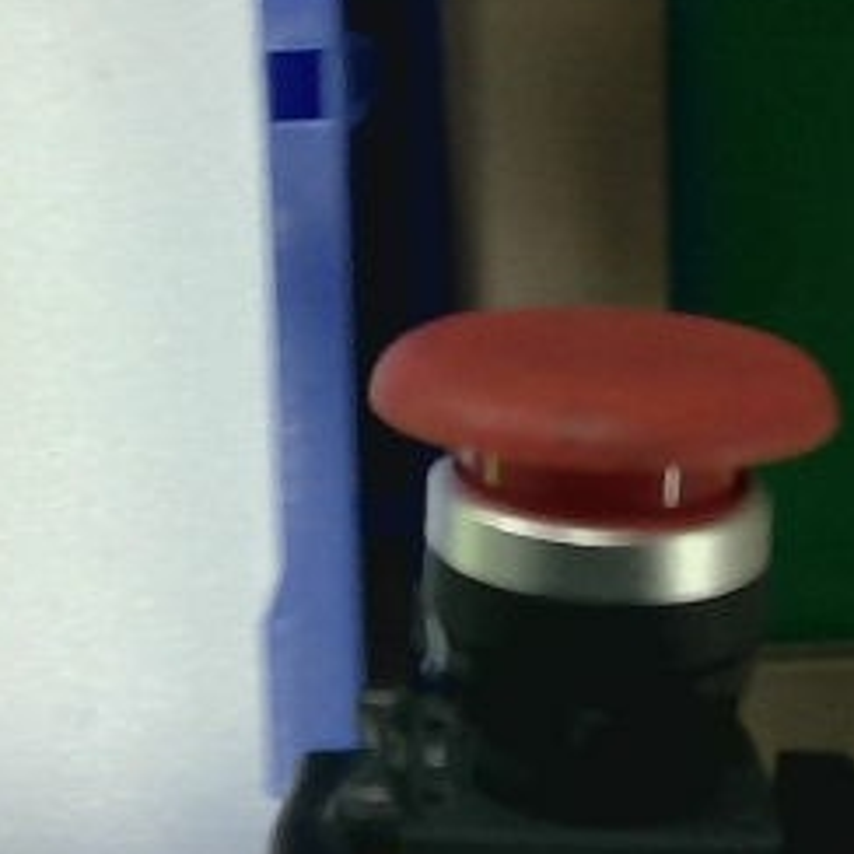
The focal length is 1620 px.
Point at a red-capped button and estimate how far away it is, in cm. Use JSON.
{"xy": [589, 414], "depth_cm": 12.4}
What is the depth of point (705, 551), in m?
0.125
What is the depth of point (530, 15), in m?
0.372
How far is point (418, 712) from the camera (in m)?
0.140
